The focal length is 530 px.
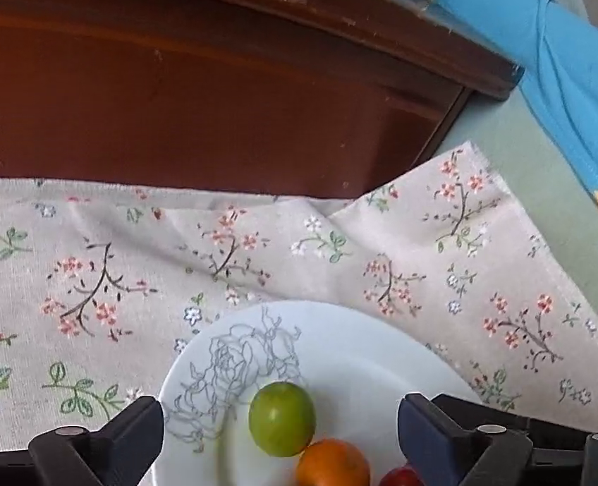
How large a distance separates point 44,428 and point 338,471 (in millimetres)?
123

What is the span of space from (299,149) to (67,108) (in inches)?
5.85

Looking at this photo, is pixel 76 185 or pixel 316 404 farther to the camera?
pixel 76 185

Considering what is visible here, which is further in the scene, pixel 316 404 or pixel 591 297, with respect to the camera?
pixel 591 297

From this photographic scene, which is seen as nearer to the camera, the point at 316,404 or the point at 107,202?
the point at 316,404

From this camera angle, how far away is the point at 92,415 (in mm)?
201

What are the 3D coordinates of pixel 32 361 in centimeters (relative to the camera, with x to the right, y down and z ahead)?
(-11.5, 5.0, 20.4)

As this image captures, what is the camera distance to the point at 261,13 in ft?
0.82

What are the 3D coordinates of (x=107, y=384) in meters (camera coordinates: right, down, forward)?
(-0.084, 0.061, 0.215)

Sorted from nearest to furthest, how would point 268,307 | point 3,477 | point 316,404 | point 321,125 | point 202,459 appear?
1. point 3,477
2. point 202,459
3. point 316,404
4. point 268,307
5. point 321,125

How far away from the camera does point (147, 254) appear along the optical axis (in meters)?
0.27

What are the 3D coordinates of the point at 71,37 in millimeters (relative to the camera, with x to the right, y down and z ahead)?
(-106, -98, 219)

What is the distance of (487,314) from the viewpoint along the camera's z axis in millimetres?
339

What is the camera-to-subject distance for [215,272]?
11.69 inches

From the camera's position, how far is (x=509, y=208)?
1.128 ft

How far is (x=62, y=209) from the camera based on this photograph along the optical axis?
26.4 centimetres

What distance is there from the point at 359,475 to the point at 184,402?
81 mm

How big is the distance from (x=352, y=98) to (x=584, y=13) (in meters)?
0.28

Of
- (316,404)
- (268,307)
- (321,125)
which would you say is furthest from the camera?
(321,125)

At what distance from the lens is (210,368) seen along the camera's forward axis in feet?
0.76

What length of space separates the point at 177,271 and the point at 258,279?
5.7cm

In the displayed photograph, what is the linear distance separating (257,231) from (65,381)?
0.17 metres

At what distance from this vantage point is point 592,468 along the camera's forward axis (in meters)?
0.08
